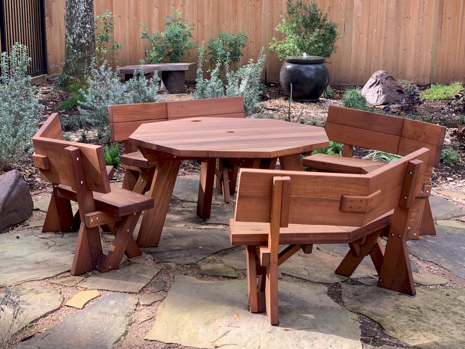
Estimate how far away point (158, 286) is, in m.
2.803
